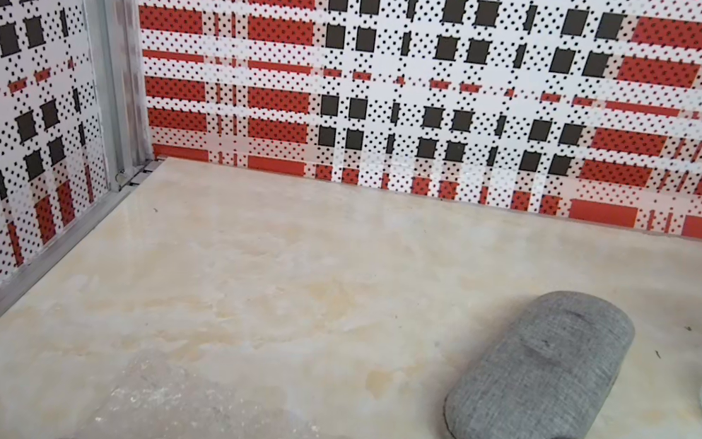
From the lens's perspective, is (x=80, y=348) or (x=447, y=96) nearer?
(x=80, y=348)

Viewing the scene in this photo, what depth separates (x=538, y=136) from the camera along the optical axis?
1.696 feet

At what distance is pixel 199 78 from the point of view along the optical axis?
502mm

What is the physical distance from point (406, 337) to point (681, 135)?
37.4 cm

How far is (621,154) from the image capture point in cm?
51.9

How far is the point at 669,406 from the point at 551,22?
1.031 ft

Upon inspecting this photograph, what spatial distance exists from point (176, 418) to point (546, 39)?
0.437 meters

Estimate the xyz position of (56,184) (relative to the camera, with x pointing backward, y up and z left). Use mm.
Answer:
(-430, 31, 284)

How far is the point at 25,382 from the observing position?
25.6 centimetres

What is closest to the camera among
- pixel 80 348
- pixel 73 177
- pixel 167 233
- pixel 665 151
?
pixel 80 348

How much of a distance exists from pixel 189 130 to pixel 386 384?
1.216 feet

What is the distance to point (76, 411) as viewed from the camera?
0.247 m

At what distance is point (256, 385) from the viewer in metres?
0.278

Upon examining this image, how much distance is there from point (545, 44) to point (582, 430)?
34.3cm

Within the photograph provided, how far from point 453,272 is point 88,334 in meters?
0.270

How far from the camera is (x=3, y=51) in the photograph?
1.141 feet

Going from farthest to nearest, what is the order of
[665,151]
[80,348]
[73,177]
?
[665,151] > [73,177] > [80,348]

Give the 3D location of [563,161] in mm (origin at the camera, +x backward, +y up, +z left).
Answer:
(-529, 59, -223)

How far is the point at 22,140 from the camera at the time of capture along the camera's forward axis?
1.256 ft

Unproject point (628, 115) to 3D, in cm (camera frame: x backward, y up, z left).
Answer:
(-49.7, 9.8, -27.3)

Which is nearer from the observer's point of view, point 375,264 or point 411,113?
point 375,264

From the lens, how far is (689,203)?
1.769 ft
